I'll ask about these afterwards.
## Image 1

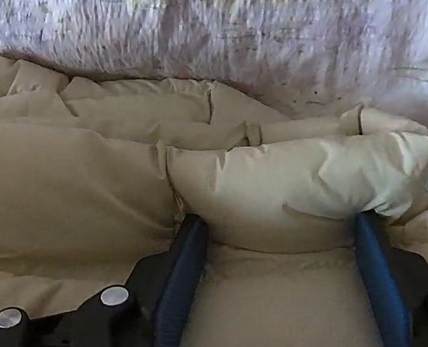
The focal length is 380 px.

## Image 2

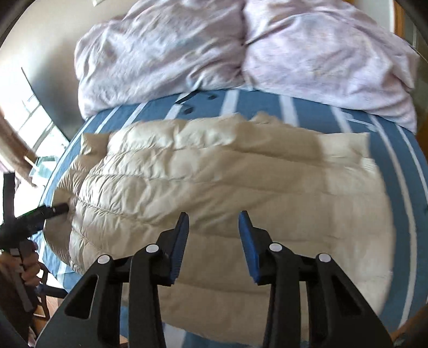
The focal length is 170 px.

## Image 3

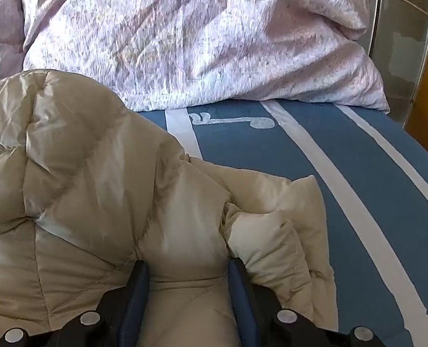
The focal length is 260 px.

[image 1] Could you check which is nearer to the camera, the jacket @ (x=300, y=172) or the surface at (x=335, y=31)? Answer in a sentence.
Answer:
The jacket @ (x=300, y=172) is closer to the camera.
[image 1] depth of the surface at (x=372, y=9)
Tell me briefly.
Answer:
383 mm or so.
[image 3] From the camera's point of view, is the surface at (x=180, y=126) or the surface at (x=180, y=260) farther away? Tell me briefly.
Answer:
Looks like the surface at (x=180, y=126).
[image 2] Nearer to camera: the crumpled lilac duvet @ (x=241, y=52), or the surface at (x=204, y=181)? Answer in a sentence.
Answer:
The surface at (x=204, y=181) is closer.
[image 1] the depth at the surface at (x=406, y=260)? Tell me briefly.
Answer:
About 86 mm.
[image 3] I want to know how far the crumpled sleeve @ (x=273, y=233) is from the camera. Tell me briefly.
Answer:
About 96 mm.
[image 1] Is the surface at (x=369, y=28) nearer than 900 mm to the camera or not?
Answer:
yes
